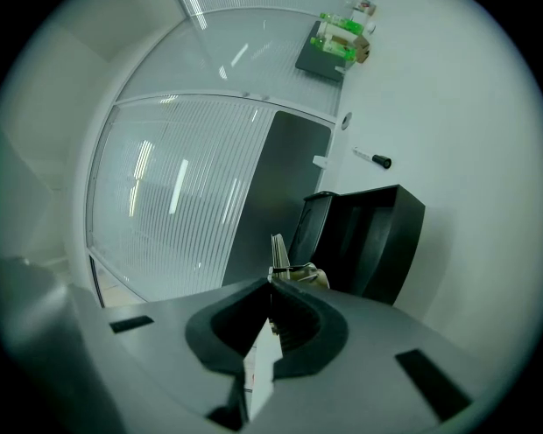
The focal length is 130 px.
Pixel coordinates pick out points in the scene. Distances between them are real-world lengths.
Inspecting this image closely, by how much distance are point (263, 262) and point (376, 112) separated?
0.576 m

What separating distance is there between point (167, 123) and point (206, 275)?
784 mm

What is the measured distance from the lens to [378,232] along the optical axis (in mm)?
155

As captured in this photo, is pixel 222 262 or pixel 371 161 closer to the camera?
pixel 371 161

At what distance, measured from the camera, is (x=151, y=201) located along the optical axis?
1.706ft

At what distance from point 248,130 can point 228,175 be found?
209 mm

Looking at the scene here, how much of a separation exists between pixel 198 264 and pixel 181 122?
0.688m

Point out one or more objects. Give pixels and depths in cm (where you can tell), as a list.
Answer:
- notebook (277,253)
- box (376,238): 15.8 cm

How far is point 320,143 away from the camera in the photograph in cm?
45.9

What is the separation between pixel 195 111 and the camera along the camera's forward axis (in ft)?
1.543

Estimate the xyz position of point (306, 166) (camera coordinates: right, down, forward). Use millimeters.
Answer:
(134, -189, 468)

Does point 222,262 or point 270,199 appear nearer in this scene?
point 270,199

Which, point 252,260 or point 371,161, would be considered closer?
point 371,161

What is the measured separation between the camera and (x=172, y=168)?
1.656ft

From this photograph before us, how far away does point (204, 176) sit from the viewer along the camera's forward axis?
1.676 ft

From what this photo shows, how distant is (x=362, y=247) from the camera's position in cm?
18.2

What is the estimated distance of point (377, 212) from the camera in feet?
0.548

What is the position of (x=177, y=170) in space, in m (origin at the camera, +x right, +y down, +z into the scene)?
(-0.431, -0.213, 0.506)
